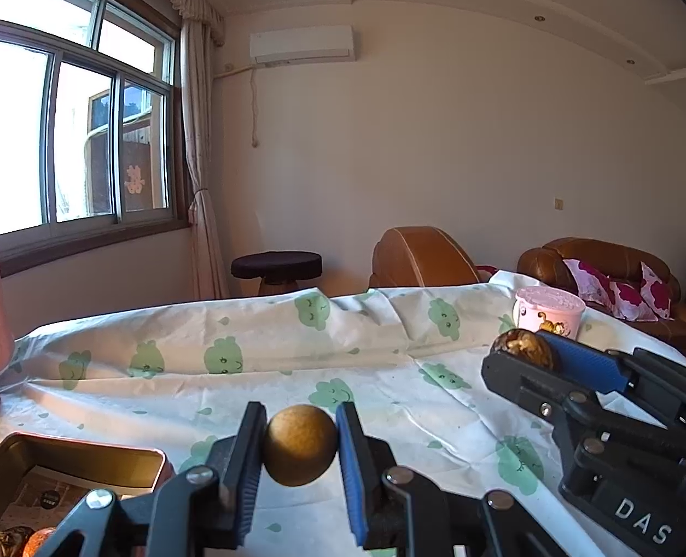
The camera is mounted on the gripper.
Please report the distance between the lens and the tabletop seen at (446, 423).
Depth: 26.4 centimeters.

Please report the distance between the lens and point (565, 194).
Depth: 235.3 centimeters.

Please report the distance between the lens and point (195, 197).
Depth: 212.4 centimeters.

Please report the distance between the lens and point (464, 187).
Depth: 239.2 centimeters.

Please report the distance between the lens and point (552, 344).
Depth: 13.8 centimeters.

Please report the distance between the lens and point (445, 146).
Depth: 233.8 centimeters.

